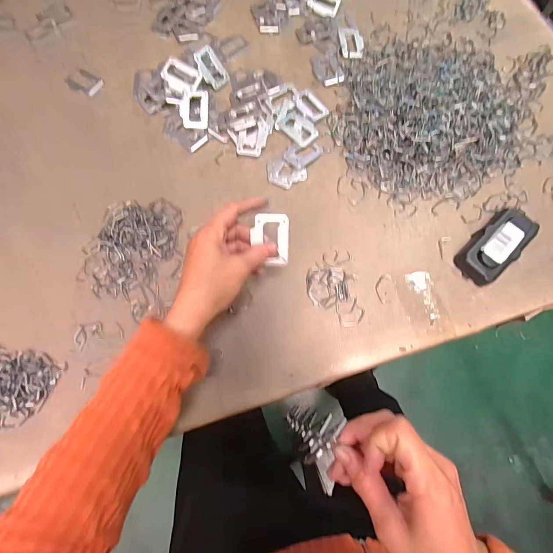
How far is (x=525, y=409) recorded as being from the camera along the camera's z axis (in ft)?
3.912

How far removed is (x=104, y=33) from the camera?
1.807 feet

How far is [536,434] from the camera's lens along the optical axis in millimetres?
1101

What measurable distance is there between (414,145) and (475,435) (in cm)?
106.6

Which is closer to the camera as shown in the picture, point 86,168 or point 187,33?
point 86,168

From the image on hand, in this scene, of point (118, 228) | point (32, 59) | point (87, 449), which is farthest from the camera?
point (32, 59)

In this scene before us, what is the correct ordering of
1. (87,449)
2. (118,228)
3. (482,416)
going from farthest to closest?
(482,416)
(118,228)
(87,449)

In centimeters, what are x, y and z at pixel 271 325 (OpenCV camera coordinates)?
(-0.6, 5.7, 39.3)

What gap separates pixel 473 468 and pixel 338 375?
104.2 centimetres

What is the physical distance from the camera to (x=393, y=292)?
404 millimetres

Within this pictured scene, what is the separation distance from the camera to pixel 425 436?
111.7 cm

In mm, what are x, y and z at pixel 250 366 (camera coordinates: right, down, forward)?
(-29, 101, 380)

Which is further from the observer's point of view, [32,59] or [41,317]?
[32,59]

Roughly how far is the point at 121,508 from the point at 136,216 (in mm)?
309

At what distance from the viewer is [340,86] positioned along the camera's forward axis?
0.500 metres

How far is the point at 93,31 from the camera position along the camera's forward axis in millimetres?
554

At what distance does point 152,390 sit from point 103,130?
39.6 centimetres

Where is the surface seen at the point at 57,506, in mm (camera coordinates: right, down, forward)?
(-146, 153, 225)

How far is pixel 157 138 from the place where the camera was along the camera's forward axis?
477mm

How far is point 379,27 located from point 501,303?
46.2 cm

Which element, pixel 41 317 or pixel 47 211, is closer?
pixel 41 317

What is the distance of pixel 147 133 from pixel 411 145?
363mm

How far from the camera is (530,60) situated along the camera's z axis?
517 millimetres
